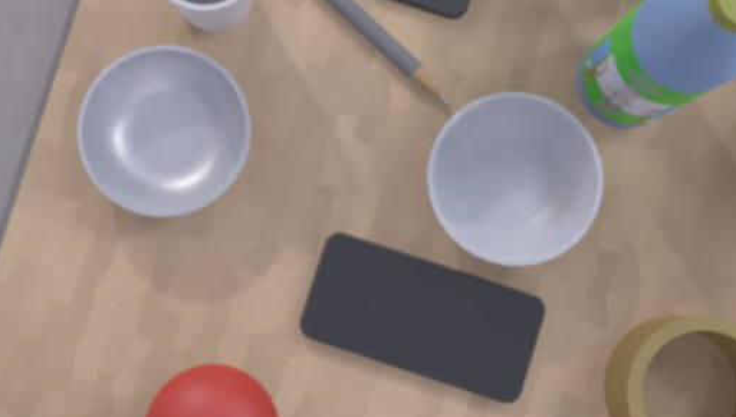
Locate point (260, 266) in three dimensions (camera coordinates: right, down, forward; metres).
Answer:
(-0.069, 0.037, 0.686)

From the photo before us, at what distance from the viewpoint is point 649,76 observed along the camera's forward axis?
0.597m

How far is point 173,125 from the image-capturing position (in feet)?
2.252

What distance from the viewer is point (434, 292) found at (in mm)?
684

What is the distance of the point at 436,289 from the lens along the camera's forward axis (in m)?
0.684

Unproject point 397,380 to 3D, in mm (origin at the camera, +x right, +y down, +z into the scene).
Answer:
(18, 109, 686)

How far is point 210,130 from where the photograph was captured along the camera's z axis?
68.8 centimetres

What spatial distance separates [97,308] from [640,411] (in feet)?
1.110

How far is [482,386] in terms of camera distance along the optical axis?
2.234ft

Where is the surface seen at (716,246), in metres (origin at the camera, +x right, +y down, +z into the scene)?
(0.223, 0.024, 0.708)

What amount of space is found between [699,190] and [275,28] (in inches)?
11.59

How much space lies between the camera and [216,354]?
679 millimetres

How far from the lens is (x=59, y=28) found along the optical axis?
133.6cm

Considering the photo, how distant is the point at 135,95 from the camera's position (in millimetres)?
683
